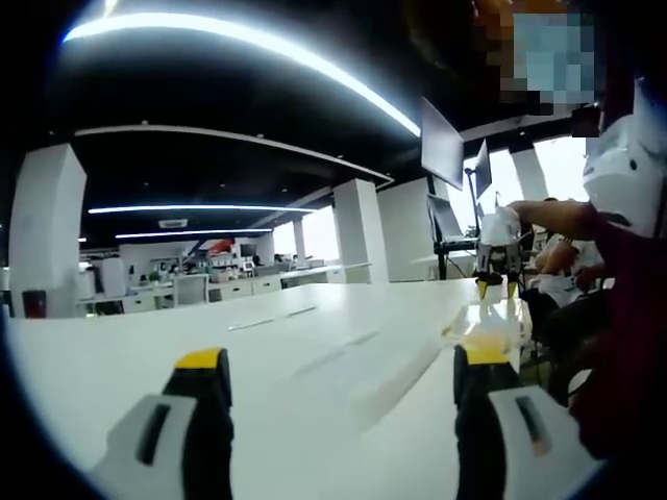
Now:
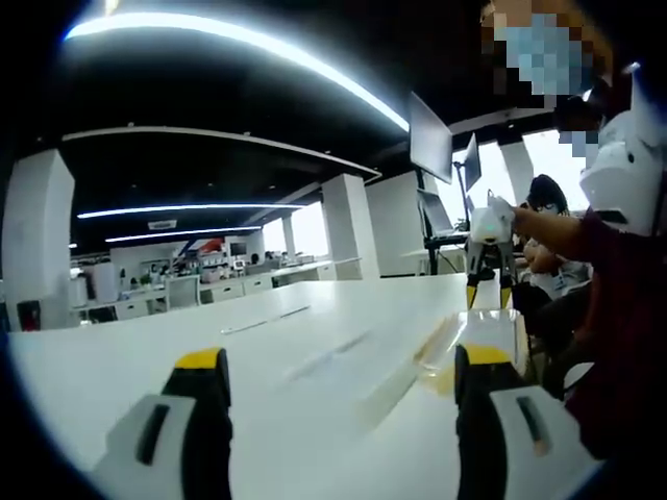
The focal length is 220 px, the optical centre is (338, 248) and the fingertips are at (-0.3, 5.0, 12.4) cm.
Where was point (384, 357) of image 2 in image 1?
[389, 356]
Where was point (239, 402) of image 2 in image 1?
[240, 400]
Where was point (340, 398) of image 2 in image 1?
[343, 395]
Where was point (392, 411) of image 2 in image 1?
[394, 408]
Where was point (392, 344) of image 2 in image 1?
[398, 343]
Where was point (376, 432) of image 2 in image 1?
[378, 429]
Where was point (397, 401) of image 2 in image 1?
[400, 398]
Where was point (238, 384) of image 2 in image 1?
[238, 384]
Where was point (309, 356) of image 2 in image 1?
[313, 355]
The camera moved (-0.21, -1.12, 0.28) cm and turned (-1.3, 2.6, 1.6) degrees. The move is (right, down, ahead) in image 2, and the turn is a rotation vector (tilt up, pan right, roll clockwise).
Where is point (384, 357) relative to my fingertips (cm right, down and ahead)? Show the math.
Match in image 1: (389, 356)
Lens distortion: small
Without the rotation = (389, 356) rotated by (1.3, -2.6, -1.6) degrees = (381, 348)
Shift in y = 348 - 357 = -9 px, too small to triangulate
Estimated depth ≈ 29.4 cm
Right of the camera ≈ 6.8 cm
Down from the camera ≈ 16.3 cm
From the fingertips = (right, down, depth) - fingertips = (6.8, 16.3, 29.4) - (-0.3, 5.0, 12.4) = (7.1, 11.3, 17.0) cm
Between the fingers? no
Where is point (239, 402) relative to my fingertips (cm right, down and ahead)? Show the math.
Match in image 1: (240, 400)
Lens distortion: too large to triangulate
Estimated depth ≈ 20.6 cm
Right of the camera ≈ -12.5 cm
Down from the camera ≈ 19.4 cm
From the fingertips = (right, down, depth) - fingertips = (-12.5, 19.4, 20.6) - (-0.3, 5.0, 12.4) = (-12.2, 14.4, 8.2) cm
Between the fingers? no
